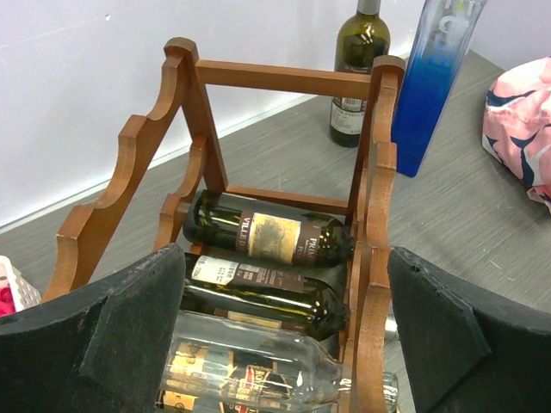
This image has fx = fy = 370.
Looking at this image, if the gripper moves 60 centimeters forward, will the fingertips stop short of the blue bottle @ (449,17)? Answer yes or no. no
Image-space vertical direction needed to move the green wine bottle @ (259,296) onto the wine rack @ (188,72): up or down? up
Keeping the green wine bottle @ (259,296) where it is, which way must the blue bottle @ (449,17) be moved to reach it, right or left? left
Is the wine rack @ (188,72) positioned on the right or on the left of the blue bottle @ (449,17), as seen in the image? left
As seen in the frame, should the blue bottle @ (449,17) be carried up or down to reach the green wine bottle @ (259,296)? down
